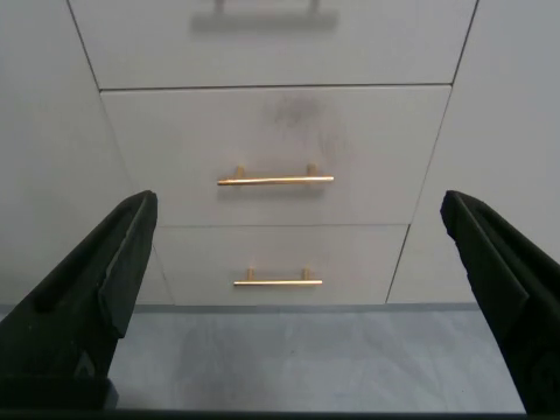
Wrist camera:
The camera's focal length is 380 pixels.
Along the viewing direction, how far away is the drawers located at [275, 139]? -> 0.452 m
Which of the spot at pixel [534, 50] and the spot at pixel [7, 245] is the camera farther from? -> the spot at pixel [7, 245]
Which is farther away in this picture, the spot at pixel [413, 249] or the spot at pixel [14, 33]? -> the spot at pixel [413, 249]
